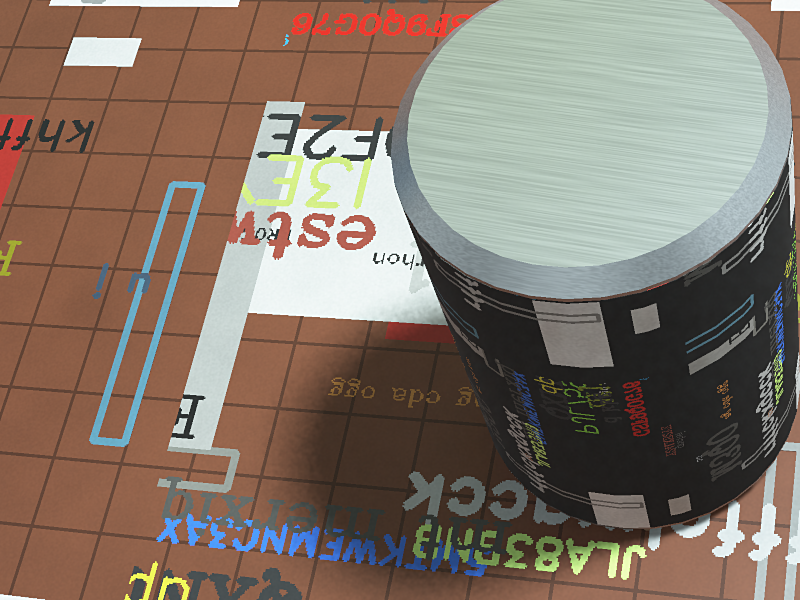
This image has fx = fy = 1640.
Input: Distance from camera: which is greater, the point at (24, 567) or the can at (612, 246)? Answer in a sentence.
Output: That's the point at (24, 567).
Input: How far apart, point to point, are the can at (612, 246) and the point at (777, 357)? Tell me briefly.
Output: Best guess: 6.9 cm.
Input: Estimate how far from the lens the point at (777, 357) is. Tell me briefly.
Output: Estimated at 33.6 cm.
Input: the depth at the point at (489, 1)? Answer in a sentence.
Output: That's 46.5 cm.
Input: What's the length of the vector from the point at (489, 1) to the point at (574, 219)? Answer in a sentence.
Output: I'd say 19.0 cm.
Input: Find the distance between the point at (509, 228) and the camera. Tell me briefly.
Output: Approximately 29.1 cm.
